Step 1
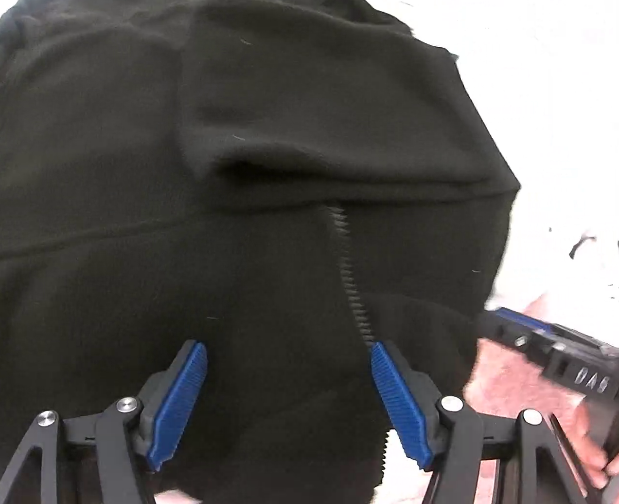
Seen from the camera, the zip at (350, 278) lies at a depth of 13.1 centimeters.
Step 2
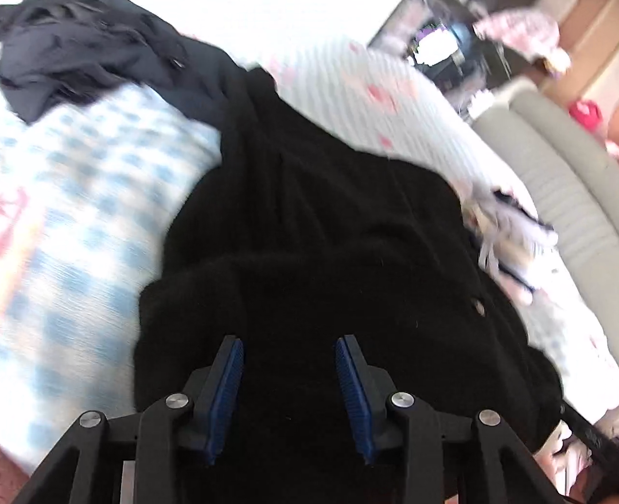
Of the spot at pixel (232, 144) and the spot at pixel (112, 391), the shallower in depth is the spot at pixel (112, 391).
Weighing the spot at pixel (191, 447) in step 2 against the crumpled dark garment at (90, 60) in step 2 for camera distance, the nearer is the spot at pixel (191, 447) in step 2.
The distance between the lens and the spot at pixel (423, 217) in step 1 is 15.2 centimeters.
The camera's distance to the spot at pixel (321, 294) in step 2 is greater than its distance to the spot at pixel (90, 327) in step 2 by 6.1 centimeters.
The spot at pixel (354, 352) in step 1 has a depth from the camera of 12.5 centimeters.
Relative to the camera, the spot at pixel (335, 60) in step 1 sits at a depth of 14.9 centimeters.
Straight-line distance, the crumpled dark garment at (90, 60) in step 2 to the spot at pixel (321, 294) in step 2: 32.9 centimeters.
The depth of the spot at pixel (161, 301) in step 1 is 10.6 centimeters.
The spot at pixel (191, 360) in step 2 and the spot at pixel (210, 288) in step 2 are 3.8 centimeters apart.
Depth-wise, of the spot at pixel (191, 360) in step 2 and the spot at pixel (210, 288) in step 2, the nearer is the spot at pixel (191, 360) in step 2.
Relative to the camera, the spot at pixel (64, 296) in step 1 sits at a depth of 9.2 centimeters.
